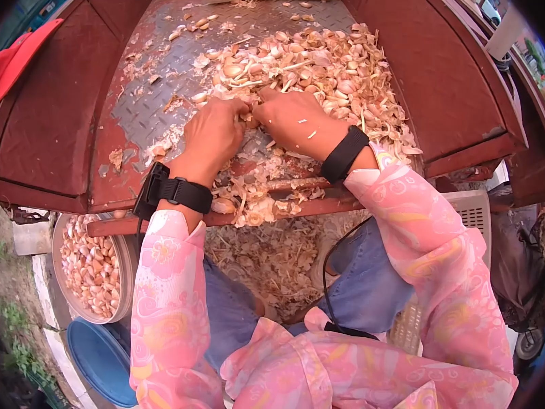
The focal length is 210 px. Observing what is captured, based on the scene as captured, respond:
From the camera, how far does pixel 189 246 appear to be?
192 mm

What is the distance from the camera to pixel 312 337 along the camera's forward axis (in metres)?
0.268

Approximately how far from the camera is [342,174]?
0.697 ft

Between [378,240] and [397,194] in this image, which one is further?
[378,240]

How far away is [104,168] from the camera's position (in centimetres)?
28.4

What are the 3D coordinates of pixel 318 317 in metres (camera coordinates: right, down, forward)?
(0.088, 0.209, 0.344)

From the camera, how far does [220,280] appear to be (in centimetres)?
38.6

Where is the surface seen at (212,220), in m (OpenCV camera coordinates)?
(-0.087, 0.023, 0.295)

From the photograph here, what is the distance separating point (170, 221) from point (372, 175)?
0.673ft

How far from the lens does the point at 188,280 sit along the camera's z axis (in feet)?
0.630

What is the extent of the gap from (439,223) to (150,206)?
32.1 centimetres

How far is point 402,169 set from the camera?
191mm

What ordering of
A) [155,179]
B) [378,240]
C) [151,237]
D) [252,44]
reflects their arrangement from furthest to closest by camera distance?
[252,44]
[378,240]
[155,179]
[151,237]

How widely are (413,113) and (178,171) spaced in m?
0.394

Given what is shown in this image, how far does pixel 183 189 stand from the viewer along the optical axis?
19.0 cm

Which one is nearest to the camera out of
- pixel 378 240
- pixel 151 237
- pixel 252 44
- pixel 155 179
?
pixel 151 237

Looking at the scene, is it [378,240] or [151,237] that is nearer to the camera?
[151,237]

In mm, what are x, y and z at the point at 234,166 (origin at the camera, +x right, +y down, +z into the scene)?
(-54, -55, 297)

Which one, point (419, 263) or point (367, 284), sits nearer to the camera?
point (419, 263)

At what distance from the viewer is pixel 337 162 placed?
204 millimetres

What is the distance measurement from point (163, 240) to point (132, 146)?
0.229m

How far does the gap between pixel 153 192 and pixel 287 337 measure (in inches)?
12.54

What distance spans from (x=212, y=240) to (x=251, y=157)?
474 millimetres
